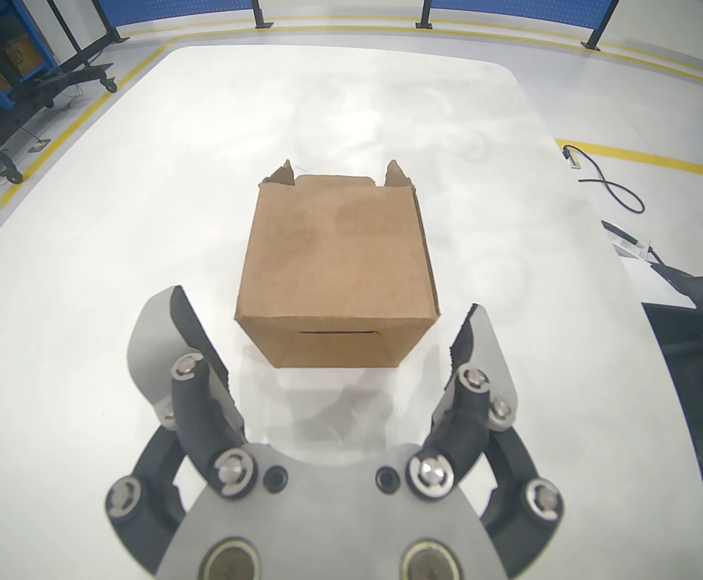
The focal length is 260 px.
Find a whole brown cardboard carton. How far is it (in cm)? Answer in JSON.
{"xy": [338, 286], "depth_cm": 10.6}
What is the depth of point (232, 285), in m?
0.201
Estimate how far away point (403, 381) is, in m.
0.166
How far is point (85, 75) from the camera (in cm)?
162.1
